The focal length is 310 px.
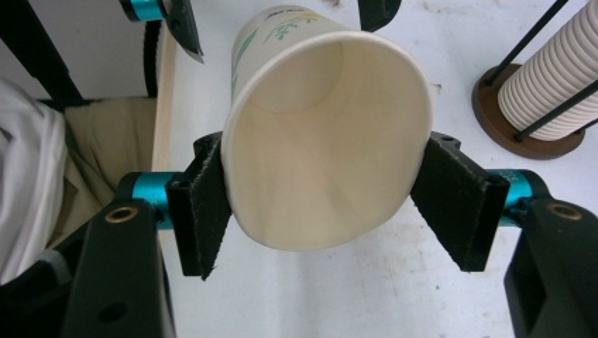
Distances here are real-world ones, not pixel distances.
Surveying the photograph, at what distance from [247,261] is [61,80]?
0.48 meters

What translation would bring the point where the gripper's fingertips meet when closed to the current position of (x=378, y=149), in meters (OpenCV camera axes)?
(0.023, -0.016, 0.008)

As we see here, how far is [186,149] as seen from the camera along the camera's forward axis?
0.837ft

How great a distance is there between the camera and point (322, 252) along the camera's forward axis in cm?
23.0

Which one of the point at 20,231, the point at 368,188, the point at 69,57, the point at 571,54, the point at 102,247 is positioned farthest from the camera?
the point at 69,57

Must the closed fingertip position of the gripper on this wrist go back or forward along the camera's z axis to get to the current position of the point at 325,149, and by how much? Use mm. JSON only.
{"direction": "forward", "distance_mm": 33}

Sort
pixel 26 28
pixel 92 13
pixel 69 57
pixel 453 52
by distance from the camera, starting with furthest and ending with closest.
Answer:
pixel 92 13, pixel 69 57, pixel 26 28, pixel 453 52

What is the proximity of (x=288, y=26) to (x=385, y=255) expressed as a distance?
189 millimetres

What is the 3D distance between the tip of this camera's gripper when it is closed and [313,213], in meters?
0.01

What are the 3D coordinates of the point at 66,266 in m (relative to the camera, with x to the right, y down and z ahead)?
(-0.049, 0.021, 0.064)

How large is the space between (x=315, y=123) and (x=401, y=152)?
0.06 metres

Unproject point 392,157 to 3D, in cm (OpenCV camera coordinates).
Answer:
(3.5, -0.5, 11.3)

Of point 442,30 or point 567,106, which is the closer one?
point 567,106

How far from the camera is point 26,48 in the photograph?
1.373ft

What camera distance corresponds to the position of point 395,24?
0.34 metres

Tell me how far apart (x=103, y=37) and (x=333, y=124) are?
4.335ft

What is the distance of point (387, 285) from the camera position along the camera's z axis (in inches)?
8.84

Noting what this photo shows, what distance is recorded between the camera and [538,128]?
25.6cm

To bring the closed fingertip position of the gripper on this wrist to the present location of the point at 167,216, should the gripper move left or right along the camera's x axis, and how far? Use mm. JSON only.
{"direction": "left", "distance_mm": 43}

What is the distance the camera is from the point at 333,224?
0.12 m

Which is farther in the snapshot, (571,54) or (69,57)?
(69,57)

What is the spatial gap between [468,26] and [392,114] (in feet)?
1.07

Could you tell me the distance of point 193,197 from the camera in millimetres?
74

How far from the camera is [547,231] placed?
63 millimetres

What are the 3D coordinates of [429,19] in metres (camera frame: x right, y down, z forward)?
(0.151, -0.173, 0.349)

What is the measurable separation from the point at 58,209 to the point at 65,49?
113.5 cm

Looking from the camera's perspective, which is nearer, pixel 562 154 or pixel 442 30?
pixel 562 154
